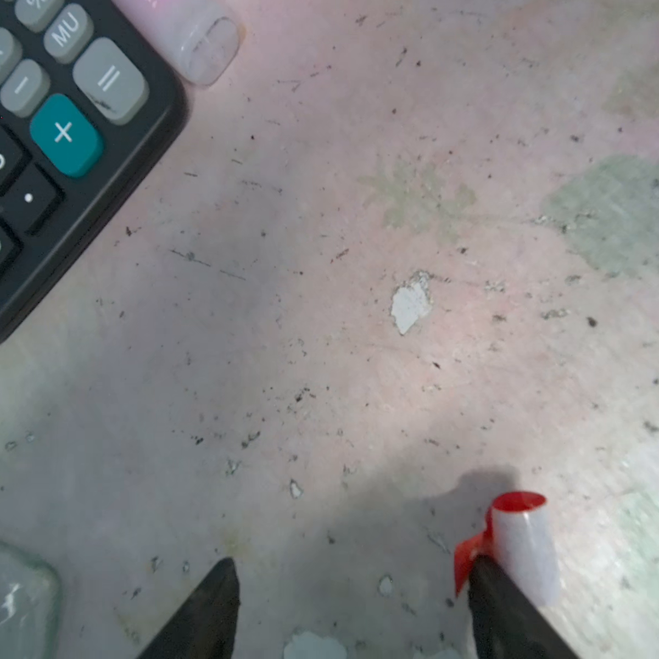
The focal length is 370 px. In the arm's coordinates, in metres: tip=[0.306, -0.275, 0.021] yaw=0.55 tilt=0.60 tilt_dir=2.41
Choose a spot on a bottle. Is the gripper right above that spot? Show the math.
Bottle: pixel (191, 31)
Going straight down, the gripper lands at: (360, 547)
Gap right in the image ≈ -0.053 m
Gap up in the image ≈ 0.150 m
Image right, in the arm's axes = (cos(yaw), sin(yaw)) = (cos(0.55), sin(0.55)) = (0.853, 0.523)
Image up, in the arm's axes = (-sin(yaw), cos(yaw)) = (-0.523, 0.853)
Move = gap right × image right + gap up × image up = -0.053 × (0.853, 0.523) + 0.150 × (-0.523, 0.853) = (-0.124, 0.100) m
Goal = tip + move = (0.306, -0.275) + (-0.124, 0.100) = (0.182, -0.175) m
Length of the move = √((-0.124)² + 0.100²) = 0.159 m
Lined up (within 0.02 m)? 0.159 ≥ 0.02, so no
